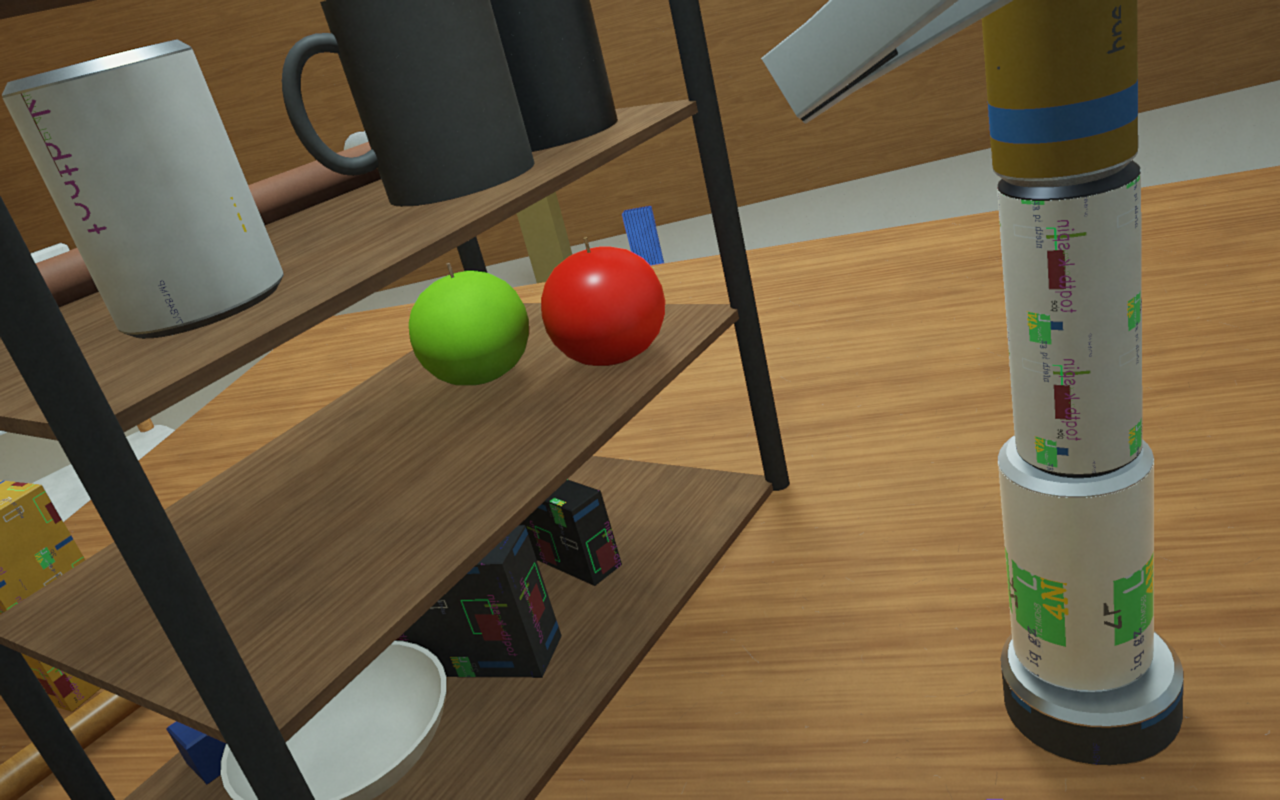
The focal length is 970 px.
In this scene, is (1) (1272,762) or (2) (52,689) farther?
(2) (52,689)

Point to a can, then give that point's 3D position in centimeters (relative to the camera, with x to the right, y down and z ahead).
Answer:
(148, 188), at (-19.5, -8.4, 38.6)

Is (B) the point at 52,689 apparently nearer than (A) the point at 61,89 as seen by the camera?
No

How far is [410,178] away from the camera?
53.3 cm

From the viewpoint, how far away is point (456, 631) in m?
0.619

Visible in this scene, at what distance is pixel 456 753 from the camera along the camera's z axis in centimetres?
57.8

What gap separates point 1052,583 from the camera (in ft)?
1.482

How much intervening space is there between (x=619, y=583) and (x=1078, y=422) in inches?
14.42

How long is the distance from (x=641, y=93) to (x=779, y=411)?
325.5 cm

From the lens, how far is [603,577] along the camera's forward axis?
2.296 feet

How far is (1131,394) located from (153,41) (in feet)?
13.696

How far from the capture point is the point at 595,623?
0.658 m

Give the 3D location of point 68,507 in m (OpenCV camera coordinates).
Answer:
(-0.997, 0.188, 1.693)

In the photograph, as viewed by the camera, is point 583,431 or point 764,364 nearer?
point 583,431

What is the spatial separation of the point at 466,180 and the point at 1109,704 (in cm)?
42.2

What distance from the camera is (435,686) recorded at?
1.968 ft

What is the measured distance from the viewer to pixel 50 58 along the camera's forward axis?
376.3 cm

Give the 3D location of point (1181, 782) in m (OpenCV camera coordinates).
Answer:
(0.257, 0.182, 0.461)
